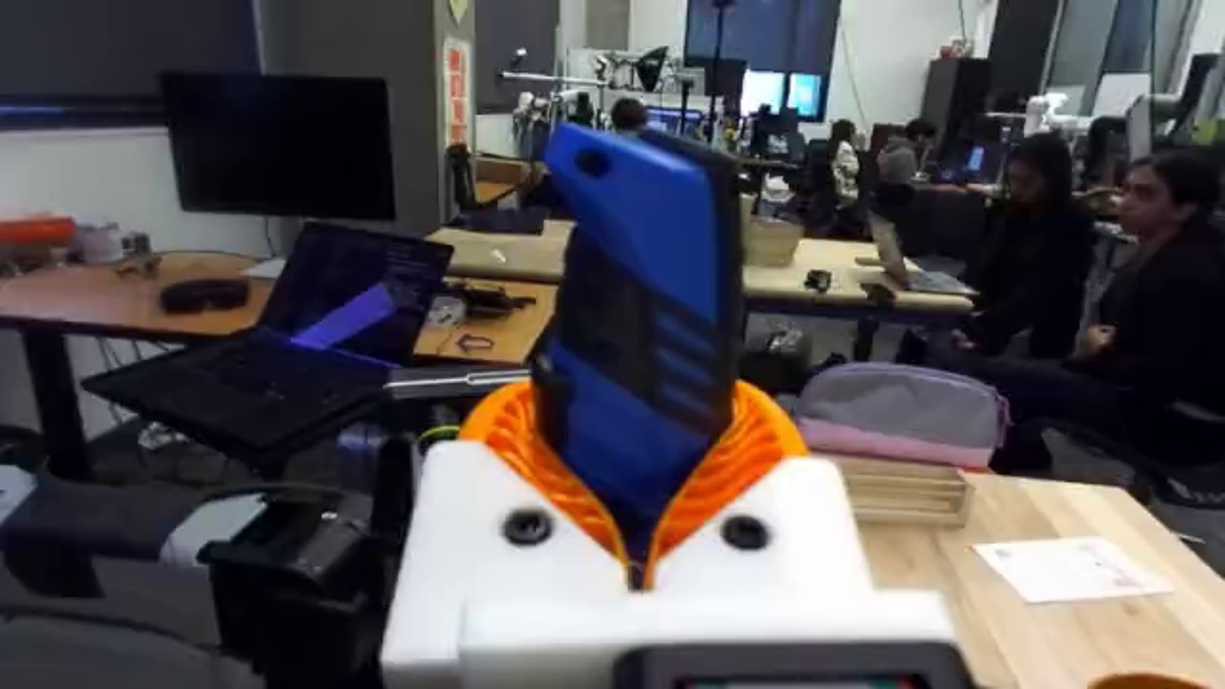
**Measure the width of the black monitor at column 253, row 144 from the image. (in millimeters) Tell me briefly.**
Approximately 323 mm.

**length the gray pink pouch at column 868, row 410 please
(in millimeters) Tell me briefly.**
around 231 mm

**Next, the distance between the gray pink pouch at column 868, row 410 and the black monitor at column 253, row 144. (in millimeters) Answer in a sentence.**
The distance is about 1521 mm.

